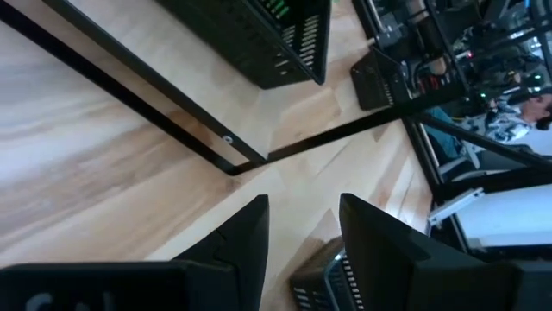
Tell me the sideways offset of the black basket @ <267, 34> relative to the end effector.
Estimate: 0.018 m to the left.
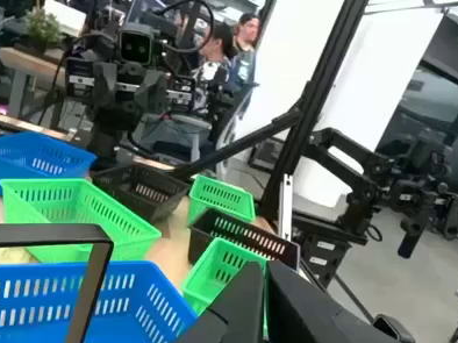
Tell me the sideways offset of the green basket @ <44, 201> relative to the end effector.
Estimate: 0.236 m to the left.
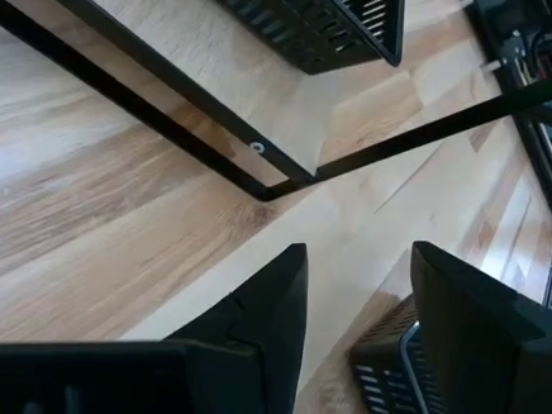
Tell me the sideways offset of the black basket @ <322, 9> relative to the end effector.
Estimate: 0.010 m to the left.
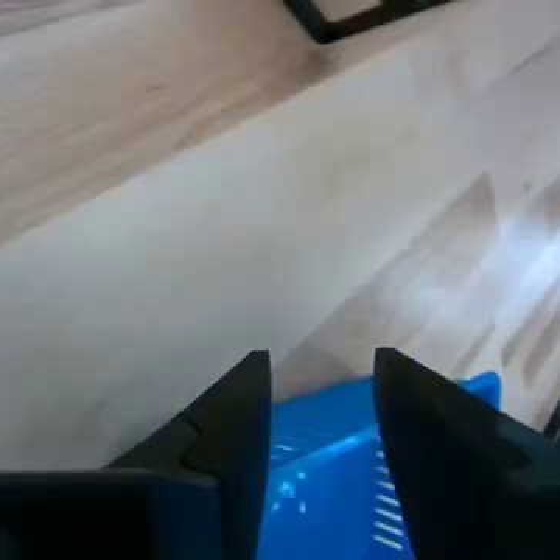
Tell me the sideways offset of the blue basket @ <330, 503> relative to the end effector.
Estimate: 0.014 m to the right.
